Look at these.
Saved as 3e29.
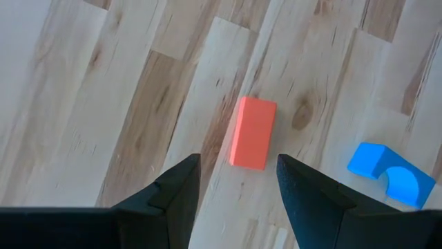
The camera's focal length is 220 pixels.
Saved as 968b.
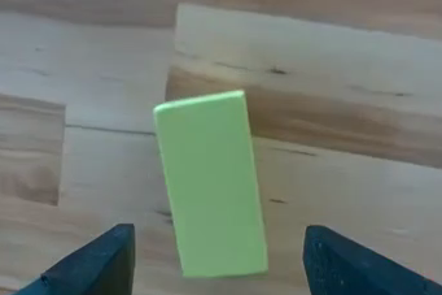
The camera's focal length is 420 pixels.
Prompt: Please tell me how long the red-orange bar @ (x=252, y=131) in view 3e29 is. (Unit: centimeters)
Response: roughly 6.0 centimetres

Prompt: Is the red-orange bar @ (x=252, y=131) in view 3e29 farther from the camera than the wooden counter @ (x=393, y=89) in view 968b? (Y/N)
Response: Y

